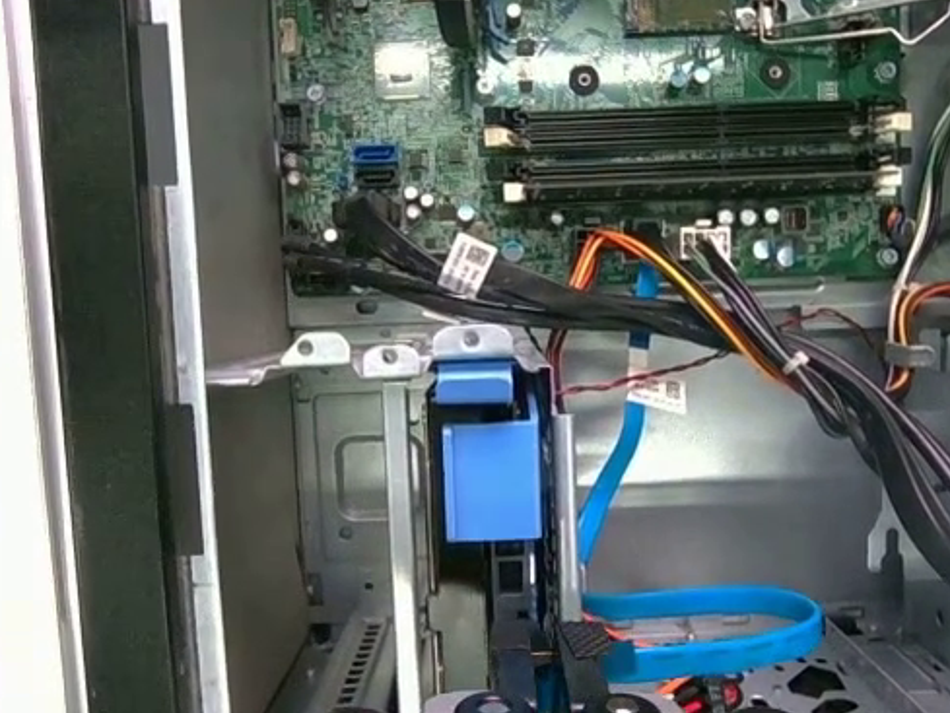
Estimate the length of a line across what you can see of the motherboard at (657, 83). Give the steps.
True size ≈ 24.5 cm
Edges: (276, 83), (900, 83)
Apparent size = 900 - 276 = 624 px
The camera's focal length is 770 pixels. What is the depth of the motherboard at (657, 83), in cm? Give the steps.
Depth = focal length · true size / apparent size = 770 · 24.5 / 624 = 30.2 cm
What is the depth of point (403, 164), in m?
0.303
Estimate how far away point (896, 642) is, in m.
0.315
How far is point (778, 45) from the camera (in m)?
0.300
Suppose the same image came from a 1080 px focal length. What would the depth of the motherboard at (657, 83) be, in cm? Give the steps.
Depth = focal length · true size / apparent size = 1080 · 24.5 / 624 = 42.4 cm
